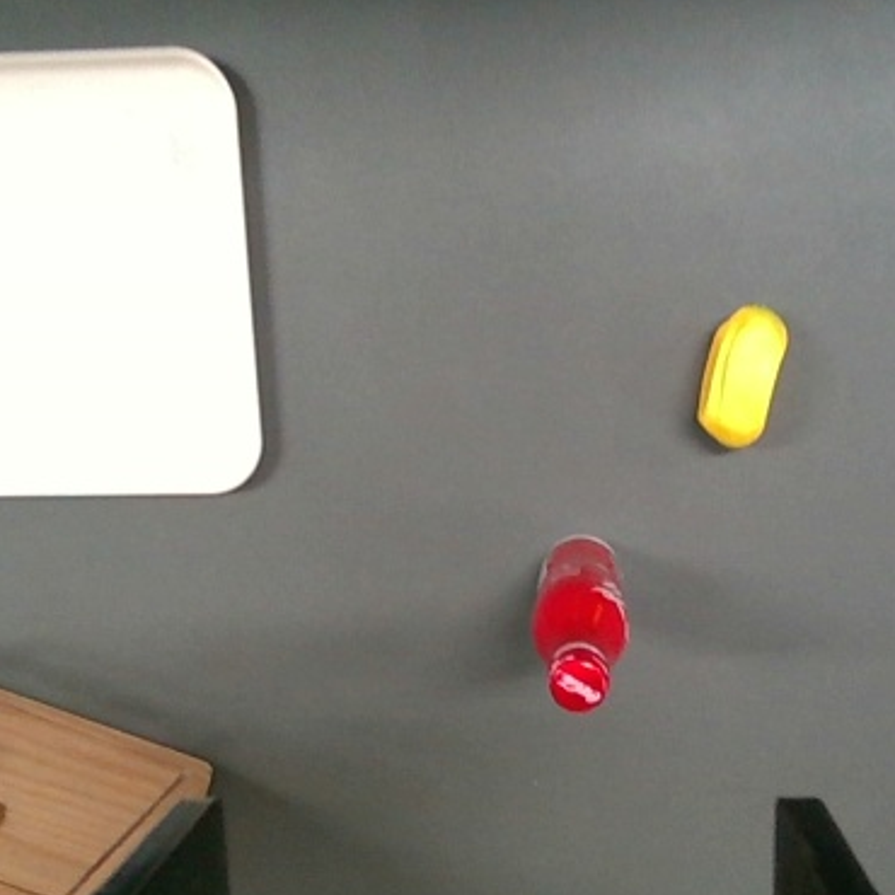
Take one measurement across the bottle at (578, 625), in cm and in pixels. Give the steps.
Actual span: about 4.8 cm
Edges: (533, 625), (627, 625)
Span in pixels = 627 - 533 = 94 px
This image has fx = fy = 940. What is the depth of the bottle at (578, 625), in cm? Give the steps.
Distance from the camera = focal length * actual span / span in pixels = 940 * 4.8 / 94 = 48.0 cm
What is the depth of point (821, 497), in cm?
59.0
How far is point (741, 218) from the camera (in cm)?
55.9
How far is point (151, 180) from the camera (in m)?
0.562
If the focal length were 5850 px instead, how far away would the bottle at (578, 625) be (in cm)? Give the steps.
Distance from the camera = focal length * actual span / span in pixels = 5850 * 4.8 / 94 = 298.7 cm
